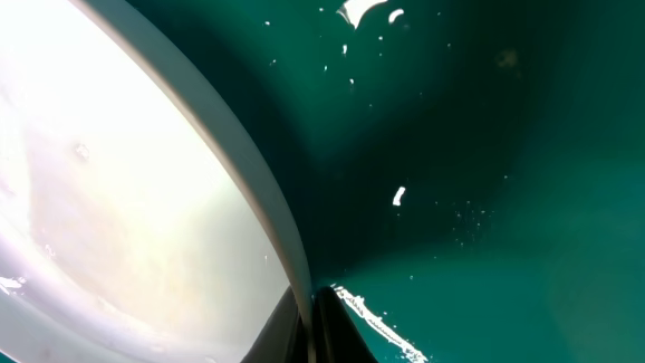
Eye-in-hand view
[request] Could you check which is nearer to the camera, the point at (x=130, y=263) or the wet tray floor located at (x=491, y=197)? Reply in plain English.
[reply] For the point at (x=130, y=263) versus the wet tray floor located at (x=491, y=197), closer to the camera is the wet tray floor located at (x=491, y=197).
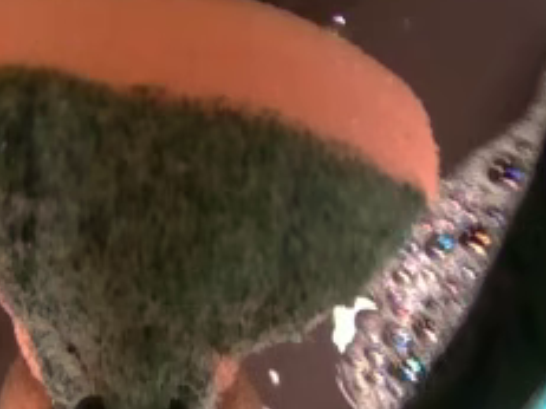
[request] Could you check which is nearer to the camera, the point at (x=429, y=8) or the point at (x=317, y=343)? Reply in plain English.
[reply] For the point at (x=429, y=8) versus the point at (x=317, y=343), closer to the camera is the point at (x=429, y=8).
